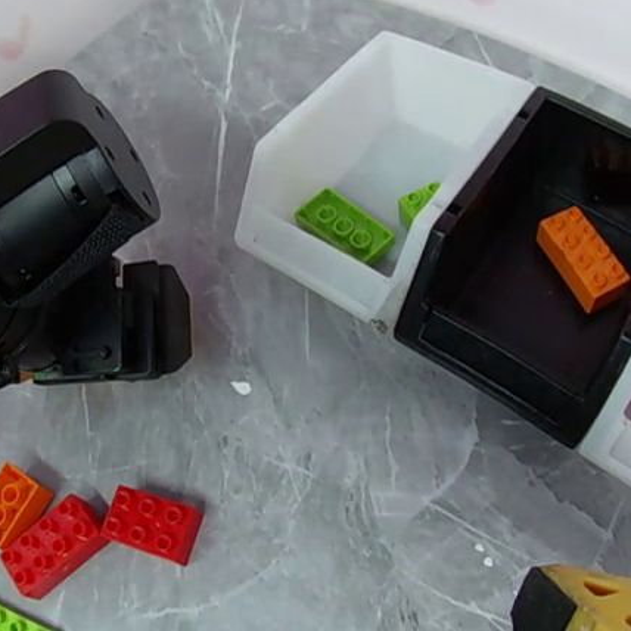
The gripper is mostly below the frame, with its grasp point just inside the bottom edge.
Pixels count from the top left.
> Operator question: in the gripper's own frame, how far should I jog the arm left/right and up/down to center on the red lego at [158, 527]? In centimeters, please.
The gripper should go 4.9 centimeters left and 16.6 centimeters down.
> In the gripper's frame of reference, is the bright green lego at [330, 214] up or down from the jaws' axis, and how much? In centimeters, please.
It's 4.9 centimeters down in the gripper's frame.
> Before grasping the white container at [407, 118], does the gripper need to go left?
no
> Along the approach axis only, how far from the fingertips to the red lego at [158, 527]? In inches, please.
6.7 inches or so.
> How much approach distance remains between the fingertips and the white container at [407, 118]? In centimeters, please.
About 40.2 centimeters along the axis.
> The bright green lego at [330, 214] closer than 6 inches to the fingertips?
no
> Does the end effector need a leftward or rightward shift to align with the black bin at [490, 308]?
Hmm, right.
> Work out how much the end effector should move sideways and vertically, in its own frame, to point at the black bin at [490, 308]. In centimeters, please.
Shift 14.7 centimeters right and 8.0 centimeters down.
